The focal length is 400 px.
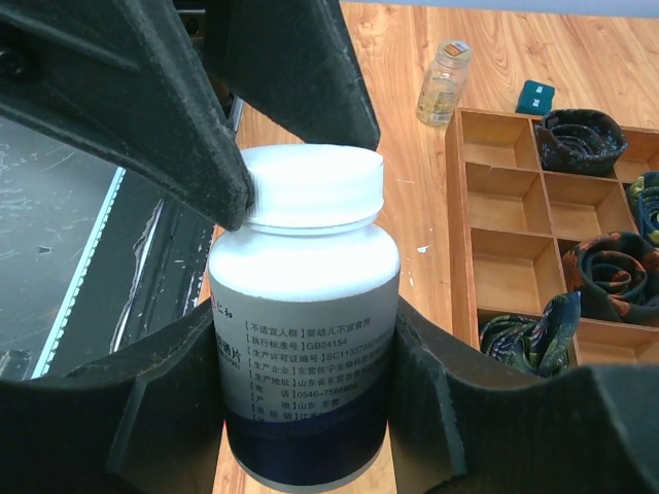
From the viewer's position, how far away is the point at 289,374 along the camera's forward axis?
91mm

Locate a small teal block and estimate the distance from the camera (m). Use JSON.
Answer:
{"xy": [534, 98], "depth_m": 0.525}

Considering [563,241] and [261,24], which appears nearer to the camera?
[261,24]

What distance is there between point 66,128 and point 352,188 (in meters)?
0.067

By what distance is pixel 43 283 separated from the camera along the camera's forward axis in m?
0.391

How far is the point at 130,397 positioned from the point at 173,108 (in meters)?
0.051

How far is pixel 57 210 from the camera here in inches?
17.10

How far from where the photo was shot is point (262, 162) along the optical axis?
88 millimetres

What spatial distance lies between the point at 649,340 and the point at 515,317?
0.128m

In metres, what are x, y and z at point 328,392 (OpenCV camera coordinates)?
(0.001, 0.035, 0.094)

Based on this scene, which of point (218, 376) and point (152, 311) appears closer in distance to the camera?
point (218, 376)

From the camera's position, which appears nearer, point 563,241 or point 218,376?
point 218,376

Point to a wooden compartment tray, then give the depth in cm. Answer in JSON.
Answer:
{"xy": [462, 220], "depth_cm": 39.4}

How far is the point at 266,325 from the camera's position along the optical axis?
3.46 inches

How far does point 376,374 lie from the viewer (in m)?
0.101

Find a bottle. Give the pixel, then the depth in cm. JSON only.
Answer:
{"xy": [306, 341], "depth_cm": 8.8}

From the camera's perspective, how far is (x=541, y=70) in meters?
0.593

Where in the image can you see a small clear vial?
(445, 83)

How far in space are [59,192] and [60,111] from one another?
43.0 centimetres

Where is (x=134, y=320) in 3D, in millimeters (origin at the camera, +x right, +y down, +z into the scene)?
(-182, 72, 377)

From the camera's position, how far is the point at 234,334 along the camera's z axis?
0.094 meters
